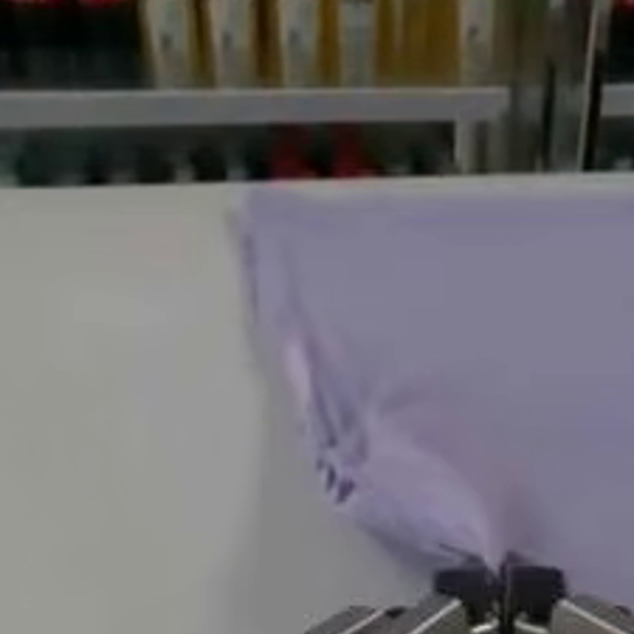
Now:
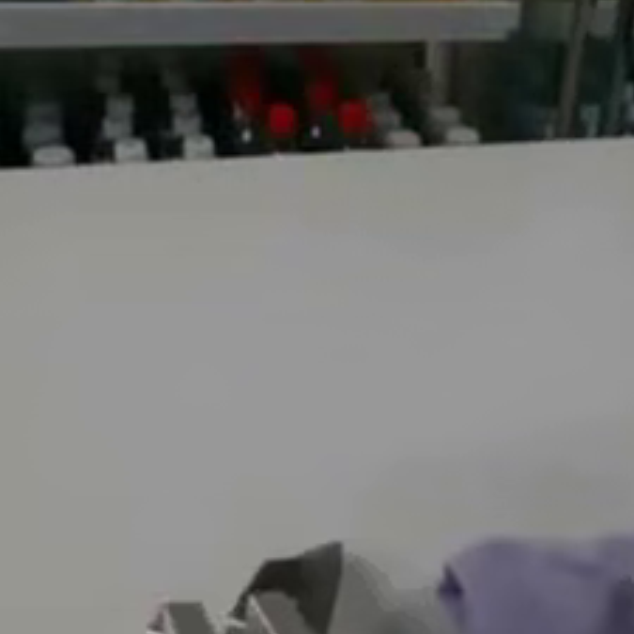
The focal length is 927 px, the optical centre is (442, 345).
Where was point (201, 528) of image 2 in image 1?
[85, 358]
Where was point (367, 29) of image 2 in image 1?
[377, 111]
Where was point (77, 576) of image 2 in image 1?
[9, 373]
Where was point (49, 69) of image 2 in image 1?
[133, 146]
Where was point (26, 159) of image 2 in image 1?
hidden
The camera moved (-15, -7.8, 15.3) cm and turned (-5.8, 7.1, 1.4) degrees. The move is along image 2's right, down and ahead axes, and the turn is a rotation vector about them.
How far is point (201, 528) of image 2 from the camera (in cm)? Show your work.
In image 1: (85, 358)
Lens distortion: small
With the camera's turn undone = (85, 358) rotated by (5.8, -7.1, -1.4) degrees = (-57, 273)
Parallax in x = -57 - 201 = -258 px
Pixels from centre = -57 - 442 = -499 px
Depth = (focal length * move right - pixels from centre * move ahead) / parallax = (927 * (-15) - (-499) * 15.3) / (-258) = (-13905 - (-7634.7)) / (-258) = -6270.3 / (-258) = 24.3 cm
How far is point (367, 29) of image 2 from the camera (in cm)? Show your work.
In image 1: (377, 111)
Lens distortion: small
With the camera's turn undone = (377, 111) rotated by (5.8, -7.1, -1.4) degrees = (249, 6)
Parallax in x = 249 - 367 = -118 px
Pixels from centre = 249 - 442 = -193 px
Depth = (focal length * move right - pixels from centre * move ahead) / parallax = (927 * (-15) - (-193) * 15.3) / (-118) = (-13905 - (-2952.9)) / (-118) = -10952.1 / (-118) = 92.8 cm
